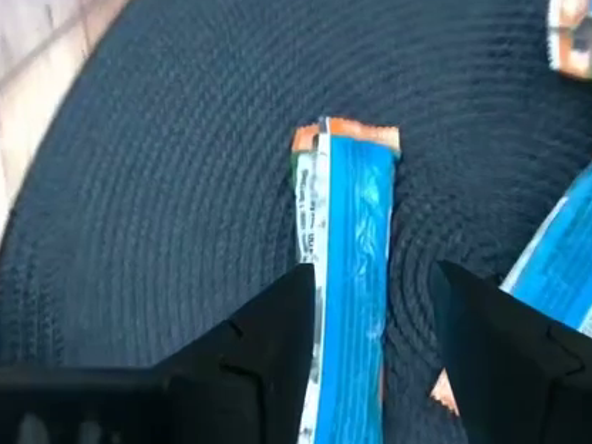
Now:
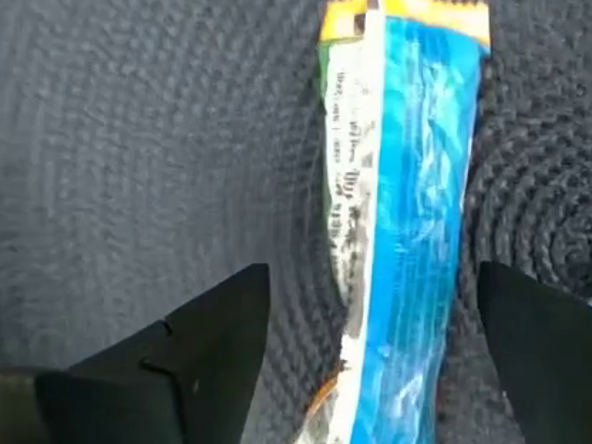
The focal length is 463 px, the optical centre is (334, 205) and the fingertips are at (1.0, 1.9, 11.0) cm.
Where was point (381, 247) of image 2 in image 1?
[332, 280]
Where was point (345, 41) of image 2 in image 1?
[307, 151]
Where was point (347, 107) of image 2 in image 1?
[308, 192]
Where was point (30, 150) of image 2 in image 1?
[81, 232]
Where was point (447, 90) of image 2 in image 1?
[370, 179]
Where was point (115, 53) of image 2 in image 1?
[149, 164]
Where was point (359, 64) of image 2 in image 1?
[315, 164]
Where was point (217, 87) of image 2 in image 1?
[221, 185]
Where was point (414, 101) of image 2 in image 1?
[350, 186]
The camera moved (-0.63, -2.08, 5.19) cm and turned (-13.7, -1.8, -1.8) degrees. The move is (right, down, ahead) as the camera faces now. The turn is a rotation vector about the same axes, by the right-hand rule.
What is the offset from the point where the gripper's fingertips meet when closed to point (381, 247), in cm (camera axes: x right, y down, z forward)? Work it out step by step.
Same point in image 1: (332, 280)
Lens distortion: small
Corrected for the turn = (332, 280) rotated by (13.7, 1.8, 1.8) degrees = (346, 169)
Parallax in y = 169 - 247 = -78 px
Pixels from centre = 169 - 205 = -36 px
Depth = (focal length · move down - pixels from centre · move ahead) / parallax = (463 · (-2.08) - (-36) · 5.19) / (-78) = (-963.04 - (-186.84)) / (-78) = -776.2 / (-78) = 10.0 cm
Right of the camera = (x - centre x) · depth / focal length = (381 - 334) · 10.0 / 463 = 1.0 cm
Down from the camera = (y - centre y) · depth / focal length = (247 - 205) · 10.0 / 463 = 0.9 cm
Offset = (right, down, depth) - fingertips = (1.0, 0.9, 10.0) - (1.0, 1.9, 11.0) = (0.0, -1.0, -1.0) cm
Between the fingers? maybe
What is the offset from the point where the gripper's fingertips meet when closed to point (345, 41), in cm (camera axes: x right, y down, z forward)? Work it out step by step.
Same point in image 1: (307, 151)
Lens distortion: small
Corrected for the turn = (307, 151) rotated by (13.7, 1.8, 1.8) degrees = (324, 33)
Parallax in x = 324 - 345 = -21 px
Pixels from centre = 324 - 334 = -10 px
Depth = (focal length · move right - pixels from centre · move ahead) / parallax = (463 · (-0.63) - (-10) · 5.19) / (-21) = (-291.69 - (-51.9)) / (-21) = -239.79 / (-21) = 11.4 cm
Right of the camera = (x - centre x) · depth / focal length = (345 - 334) · 11.4 / 463 = 0.3 cm
Down from the camera = (y - centre y) · depth / focal length = (41 - 205) · 11.4 / 463 = -4.0 cm
Offset = (right, down, depth) - fingertips = (0.3, -4.0, 11.4) - (1.0, 1.9, 11.0) = (-0.7, -5.9, 0.4) cm
Between the fingers? no
